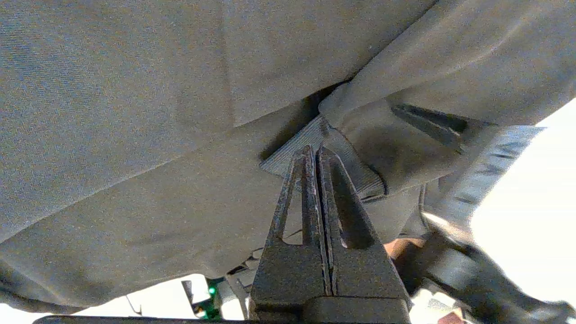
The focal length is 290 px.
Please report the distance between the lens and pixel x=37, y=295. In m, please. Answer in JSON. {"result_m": 0.194}
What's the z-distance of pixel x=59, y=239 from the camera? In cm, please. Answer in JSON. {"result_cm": 17.5}
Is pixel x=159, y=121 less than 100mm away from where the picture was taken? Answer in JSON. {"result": false}
